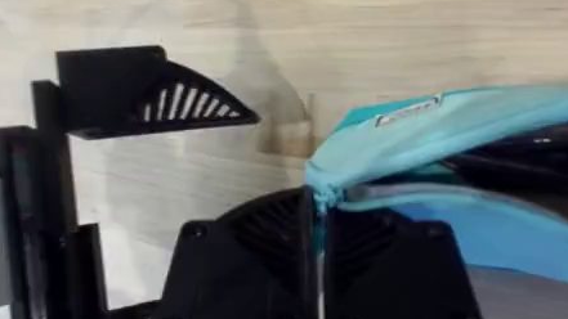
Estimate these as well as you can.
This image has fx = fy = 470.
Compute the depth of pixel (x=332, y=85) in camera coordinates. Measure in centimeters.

Depth: 32.1 cm.

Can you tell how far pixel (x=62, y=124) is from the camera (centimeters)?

Maybe 22.9 cm.

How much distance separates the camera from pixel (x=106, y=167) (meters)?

Somewhere near 0.433 m.

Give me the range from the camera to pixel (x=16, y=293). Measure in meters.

Its depth is about 0.214 m.

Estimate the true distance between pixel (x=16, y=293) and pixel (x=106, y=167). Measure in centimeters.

Looks like 22.9 cm.

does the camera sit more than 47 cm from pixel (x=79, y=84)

no

